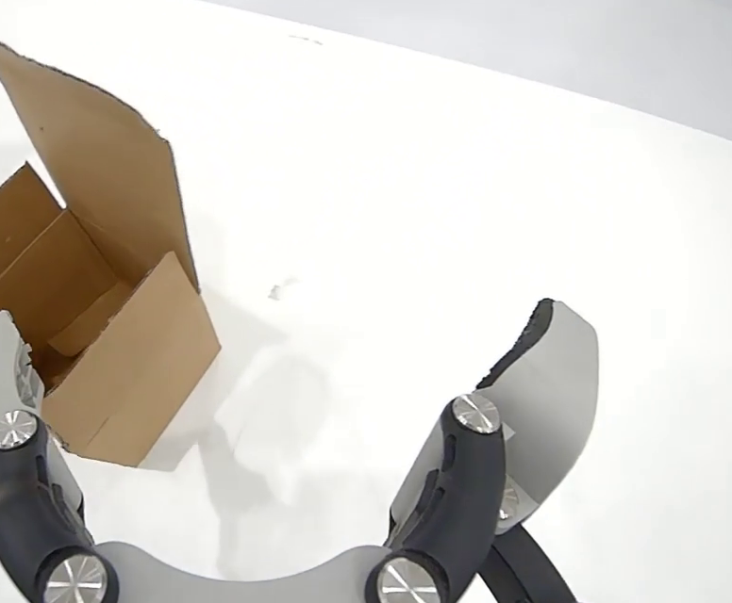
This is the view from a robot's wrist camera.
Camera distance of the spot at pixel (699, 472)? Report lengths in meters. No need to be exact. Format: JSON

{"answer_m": 0.26}

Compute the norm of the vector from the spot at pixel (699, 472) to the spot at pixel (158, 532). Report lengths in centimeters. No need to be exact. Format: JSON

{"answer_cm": 28}

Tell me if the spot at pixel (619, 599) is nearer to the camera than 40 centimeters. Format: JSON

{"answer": true}

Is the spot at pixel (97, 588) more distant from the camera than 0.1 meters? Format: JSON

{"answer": false}

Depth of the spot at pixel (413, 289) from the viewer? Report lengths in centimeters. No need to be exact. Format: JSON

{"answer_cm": 28}

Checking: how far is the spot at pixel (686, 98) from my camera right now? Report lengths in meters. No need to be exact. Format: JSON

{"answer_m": 1.38}

